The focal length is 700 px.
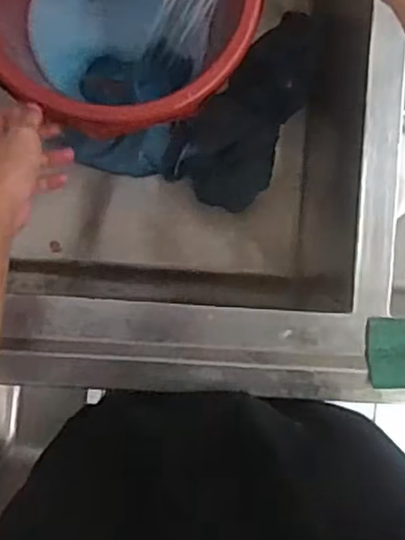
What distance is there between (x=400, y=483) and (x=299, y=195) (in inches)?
21.45

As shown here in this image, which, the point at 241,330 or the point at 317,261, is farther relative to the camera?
the point at 317,261

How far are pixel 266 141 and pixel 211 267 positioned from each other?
196 millimetres

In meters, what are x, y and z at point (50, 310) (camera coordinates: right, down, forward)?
(-0.147, 0.037, 0.695)

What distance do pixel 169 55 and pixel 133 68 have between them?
0.053m

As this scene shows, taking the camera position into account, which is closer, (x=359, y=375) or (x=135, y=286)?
(x=359, y=375)

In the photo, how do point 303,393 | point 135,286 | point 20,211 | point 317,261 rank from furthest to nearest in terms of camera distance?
1. point 135,286
2. point 317,261
3. point 303,393
4. point 20,211

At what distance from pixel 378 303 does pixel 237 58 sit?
291 mm

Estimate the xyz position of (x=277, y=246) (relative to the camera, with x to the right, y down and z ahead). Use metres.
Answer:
(0.107, -0.033, 0.978)

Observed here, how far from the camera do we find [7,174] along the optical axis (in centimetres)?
59.8

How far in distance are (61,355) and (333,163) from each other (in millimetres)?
432

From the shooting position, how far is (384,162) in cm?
68.8

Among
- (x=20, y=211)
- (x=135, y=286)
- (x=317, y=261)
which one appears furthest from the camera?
(x=135, y=286)

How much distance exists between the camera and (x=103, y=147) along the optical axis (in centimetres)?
89.0

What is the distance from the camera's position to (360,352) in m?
0.694

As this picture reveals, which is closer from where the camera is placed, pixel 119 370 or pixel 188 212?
pixel 119 370

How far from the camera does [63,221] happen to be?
110.0 cm

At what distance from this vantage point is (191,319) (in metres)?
0.700

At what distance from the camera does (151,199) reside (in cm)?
97.3

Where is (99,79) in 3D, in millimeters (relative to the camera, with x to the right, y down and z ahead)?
(-137, -254, 917)

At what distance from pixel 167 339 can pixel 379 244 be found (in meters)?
0.232

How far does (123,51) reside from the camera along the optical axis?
3.022 ft

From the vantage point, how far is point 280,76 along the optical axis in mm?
925
